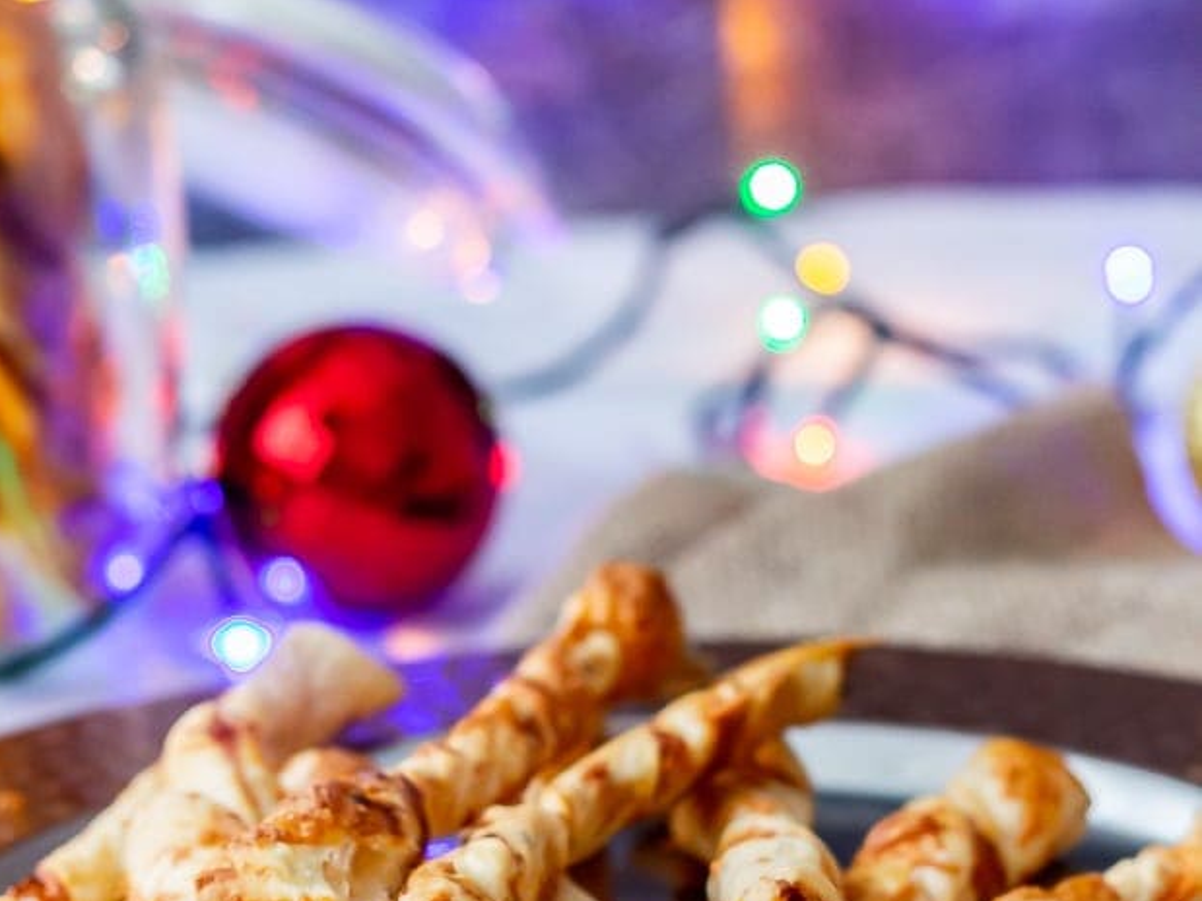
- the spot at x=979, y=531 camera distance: 41.0 in
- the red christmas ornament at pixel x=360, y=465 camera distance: 39.3 in
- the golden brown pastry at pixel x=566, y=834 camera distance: 31.3 in
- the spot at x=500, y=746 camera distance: 32.1 in
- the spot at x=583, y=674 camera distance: 33.5 in
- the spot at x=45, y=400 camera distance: 38.2 in
